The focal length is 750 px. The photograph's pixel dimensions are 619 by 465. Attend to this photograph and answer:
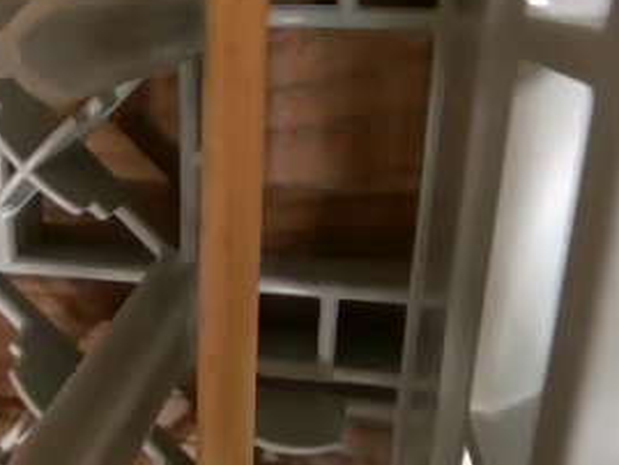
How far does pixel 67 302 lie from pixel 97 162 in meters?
0.036

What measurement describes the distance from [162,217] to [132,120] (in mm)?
21

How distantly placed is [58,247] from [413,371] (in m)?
0.080

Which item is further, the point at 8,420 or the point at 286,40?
the point at 8,420

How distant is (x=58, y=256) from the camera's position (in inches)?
6.18

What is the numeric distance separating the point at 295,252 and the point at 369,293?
2.0cm

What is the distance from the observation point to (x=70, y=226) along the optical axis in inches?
6.33

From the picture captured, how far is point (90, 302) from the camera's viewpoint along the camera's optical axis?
0.545 ft

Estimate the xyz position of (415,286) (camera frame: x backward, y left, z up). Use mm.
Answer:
(-154, -21, -11)

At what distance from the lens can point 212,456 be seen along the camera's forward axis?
3.37 inches

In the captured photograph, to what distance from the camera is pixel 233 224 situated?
0.268 feet

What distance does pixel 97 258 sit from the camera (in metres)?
0.156

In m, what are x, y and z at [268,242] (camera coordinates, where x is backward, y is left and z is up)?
(-0.163, 0.009, -0.002)

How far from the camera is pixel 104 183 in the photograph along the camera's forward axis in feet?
0.484

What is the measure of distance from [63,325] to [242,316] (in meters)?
0.099

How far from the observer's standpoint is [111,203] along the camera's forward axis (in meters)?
0.146

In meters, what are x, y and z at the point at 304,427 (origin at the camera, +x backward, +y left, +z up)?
(-0.157, 0.001, -0.041)

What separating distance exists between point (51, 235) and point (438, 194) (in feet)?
0.273

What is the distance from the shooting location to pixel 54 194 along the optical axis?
0.132 m

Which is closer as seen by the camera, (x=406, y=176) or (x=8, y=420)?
(x=406, y=176)
